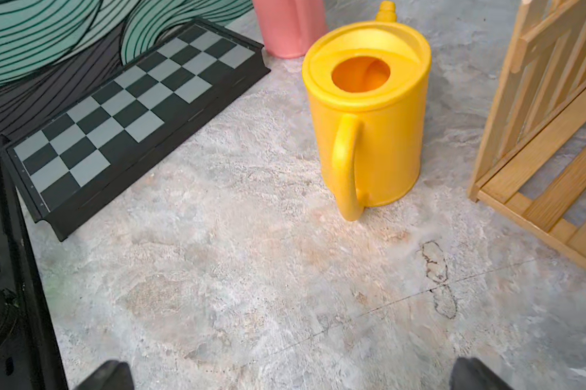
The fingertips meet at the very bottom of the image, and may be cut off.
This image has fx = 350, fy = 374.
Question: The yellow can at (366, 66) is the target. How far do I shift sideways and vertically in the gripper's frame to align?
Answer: 2.4 inches to the right and 1.6 inches up

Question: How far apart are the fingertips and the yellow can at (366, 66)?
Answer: 9.0 inches

